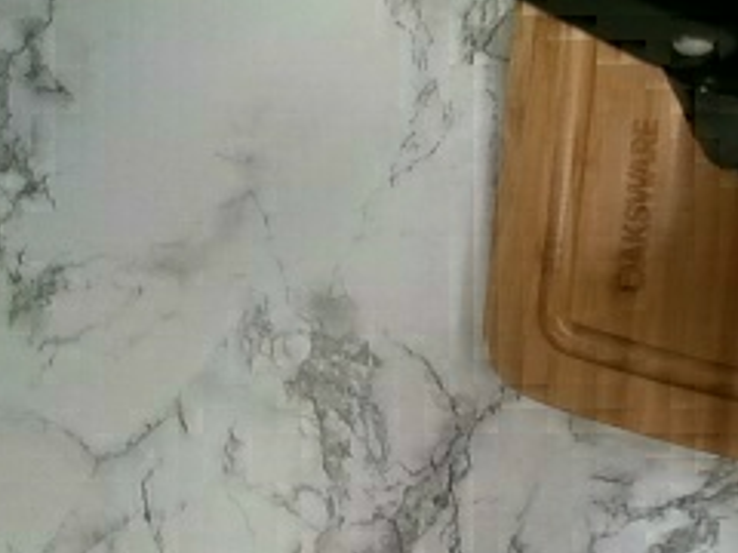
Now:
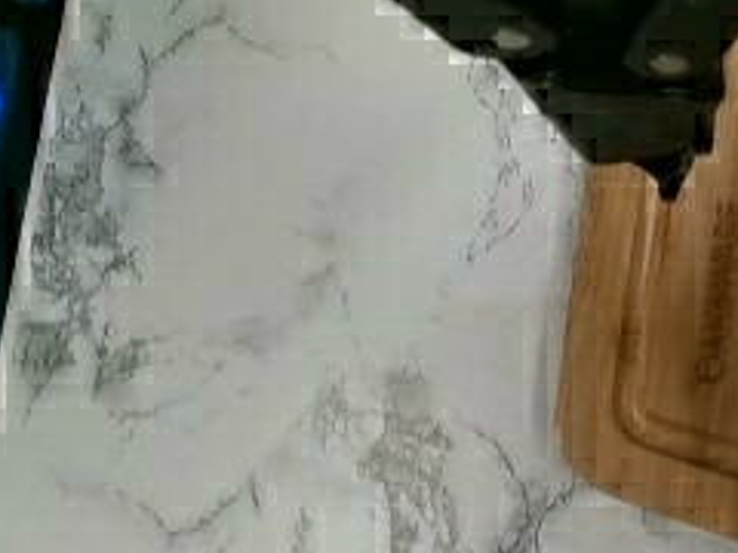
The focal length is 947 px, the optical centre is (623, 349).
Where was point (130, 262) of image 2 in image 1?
[43, 188]
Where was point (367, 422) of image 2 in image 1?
[294, 342]
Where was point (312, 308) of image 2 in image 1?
[233, 231]
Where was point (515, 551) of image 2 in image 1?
[446, 462]
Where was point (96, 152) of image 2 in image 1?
[1, 76]
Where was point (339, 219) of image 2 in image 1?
[258, 142]
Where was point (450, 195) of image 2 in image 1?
[371, 117]
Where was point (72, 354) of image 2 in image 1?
out of view
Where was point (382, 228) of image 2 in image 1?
[303, 151]
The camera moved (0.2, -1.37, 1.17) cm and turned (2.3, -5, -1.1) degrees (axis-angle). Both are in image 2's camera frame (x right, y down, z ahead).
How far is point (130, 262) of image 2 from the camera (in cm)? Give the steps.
Match in image 1: (43, 188)
Lens distortion: small
Corrected for the turn = (43, 188) rotated by (-2.3, 5, 1.1) degrees = (157, 224)
Disparity in y = 224 - 262 = -38 px
Pixels from centre = 224 - 349 = -125 px
Depth = (focal length * move down - pixels from centre * move ahead) / disparity = (947 * (-1.37) - (-125) * 1.17) / (-38) = (-1297.39 - (-146.25)) / (-38) = -1151.14 / (-38) = 30.3 cm
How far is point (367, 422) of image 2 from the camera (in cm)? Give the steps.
Match in image 1: (294, 342)
Lens distortion: small
Corrected for the turn = (294, 342) rotated by (-2.3, 5, 1.1) degrees = (384, 374)
Disparity in y = 374 - 422 = -48 px
Pixels from centre = 374 - 349 = 25 px
Depth = (focal length * move down - pixels from centre * move ahead) / disparity = (947 * (-1.37) - 25 * 1.17) / (-48) = (-1297.39 - 29.25) / (-48) = -1326.64 / (-48) = 27.6 cm
